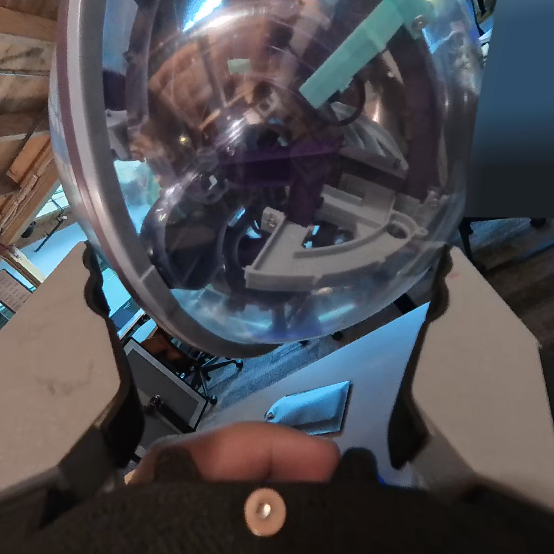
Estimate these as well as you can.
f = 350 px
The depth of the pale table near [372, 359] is 74.1 centimeters.
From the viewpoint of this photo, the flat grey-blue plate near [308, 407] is 74.5 centimeters away.
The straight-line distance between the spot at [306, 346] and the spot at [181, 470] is 263.6 centimeters.
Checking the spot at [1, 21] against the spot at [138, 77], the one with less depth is the spot at [138, 77].
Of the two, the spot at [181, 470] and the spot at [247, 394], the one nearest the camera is the spot at [181, 470].
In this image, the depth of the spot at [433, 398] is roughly 7.1 centimeters.
